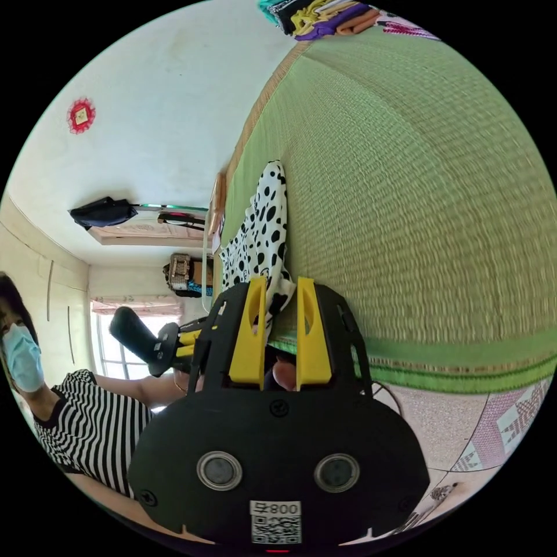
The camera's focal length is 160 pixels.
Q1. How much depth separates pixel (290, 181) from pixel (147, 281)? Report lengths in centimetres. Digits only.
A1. 241.0

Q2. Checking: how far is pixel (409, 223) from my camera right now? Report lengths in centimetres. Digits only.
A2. 9.4

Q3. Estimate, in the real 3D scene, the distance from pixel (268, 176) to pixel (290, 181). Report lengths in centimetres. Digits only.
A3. 6.6

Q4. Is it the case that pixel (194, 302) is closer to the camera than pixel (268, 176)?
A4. no

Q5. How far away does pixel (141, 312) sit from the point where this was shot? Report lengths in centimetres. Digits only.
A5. 252.6

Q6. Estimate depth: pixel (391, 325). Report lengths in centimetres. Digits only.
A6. 10.3

